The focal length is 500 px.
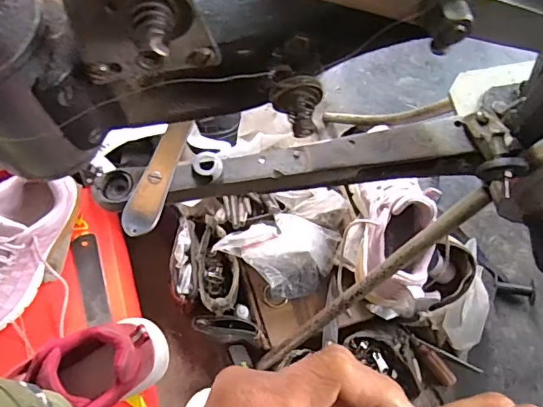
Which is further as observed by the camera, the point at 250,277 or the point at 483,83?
the point at 250,277

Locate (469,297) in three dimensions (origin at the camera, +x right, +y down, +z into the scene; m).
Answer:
(0.240, 0.114, 0.610)

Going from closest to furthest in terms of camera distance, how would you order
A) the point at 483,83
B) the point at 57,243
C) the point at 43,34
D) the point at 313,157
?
the point at 43,34, the point at 313,157, the point at 483,83, the point at 57,243

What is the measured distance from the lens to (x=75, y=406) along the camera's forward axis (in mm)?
463

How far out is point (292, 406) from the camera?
8.00 inches

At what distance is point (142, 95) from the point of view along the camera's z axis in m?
0.24

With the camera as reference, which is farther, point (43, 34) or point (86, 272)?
point (86, 272)

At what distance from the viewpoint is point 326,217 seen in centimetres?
64.8

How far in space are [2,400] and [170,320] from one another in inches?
15.08

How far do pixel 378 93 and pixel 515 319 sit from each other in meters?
0.39

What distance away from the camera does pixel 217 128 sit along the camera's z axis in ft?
2.21

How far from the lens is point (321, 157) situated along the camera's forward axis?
32.1 centimetres

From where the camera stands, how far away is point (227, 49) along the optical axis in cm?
19.6

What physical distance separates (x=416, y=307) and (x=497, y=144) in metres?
0.37

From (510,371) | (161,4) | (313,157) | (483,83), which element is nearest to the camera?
(161,4)

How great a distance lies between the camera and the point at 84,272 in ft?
1.97

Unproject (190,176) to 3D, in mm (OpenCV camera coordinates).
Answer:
(-52, -17, 320)

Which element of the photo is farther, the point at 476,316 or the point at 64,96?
the point at 476,316

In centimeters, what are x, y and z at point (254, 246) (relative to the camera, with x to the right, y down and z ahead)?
(-2.1, 5.3, 61.6)

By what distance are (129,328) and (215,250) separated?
6.17 inches

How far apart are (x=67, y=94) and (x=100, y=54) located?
0.02 metres

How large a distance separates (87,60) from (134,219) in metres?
0.14

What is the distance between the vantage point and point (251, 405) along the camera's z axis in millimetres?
203
